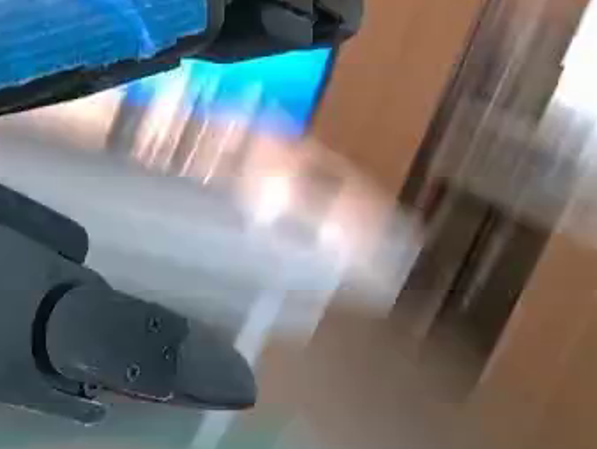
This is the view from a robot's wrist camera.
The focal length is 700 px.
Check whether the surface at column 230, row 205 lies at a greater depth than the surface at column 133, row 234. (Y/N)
Y
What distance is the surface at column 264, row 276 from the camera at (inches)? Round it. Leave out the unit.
35
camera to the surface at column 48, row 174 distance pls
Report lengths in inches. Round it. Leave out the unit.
31
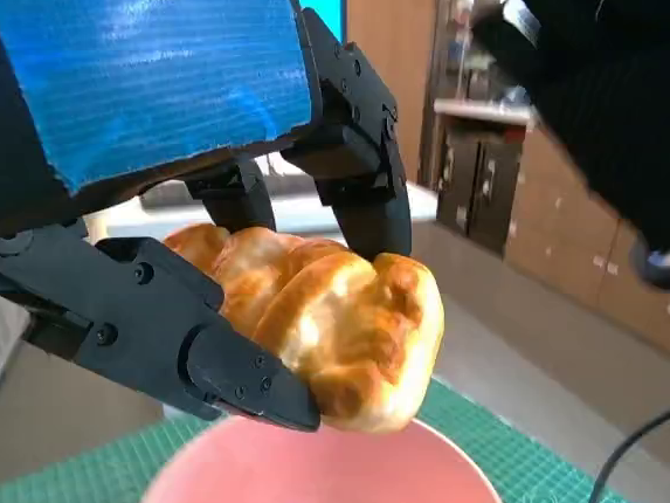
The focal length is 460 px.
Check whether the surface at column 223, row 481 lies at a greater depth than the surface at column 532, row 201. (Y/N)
N
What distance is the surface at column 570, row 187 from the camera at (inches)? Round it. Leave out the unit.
84
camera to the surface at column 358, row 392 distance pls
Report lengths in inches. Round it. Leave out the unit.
5
